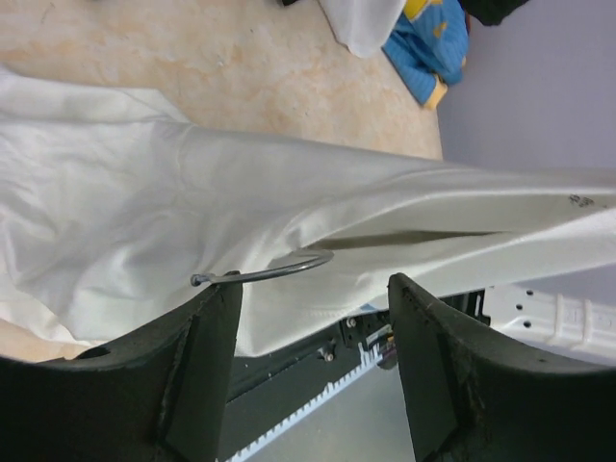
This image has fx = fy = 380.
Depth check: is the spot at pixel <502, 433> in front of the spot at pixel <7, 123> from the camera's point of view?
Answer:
Yep.
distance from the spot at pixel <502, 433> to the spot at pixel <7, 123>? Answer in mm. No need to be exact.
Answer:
About 299 mm.
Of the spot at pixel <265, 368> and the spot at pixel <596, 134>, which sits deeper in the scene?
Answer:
The spot at pixel <596, 134>.
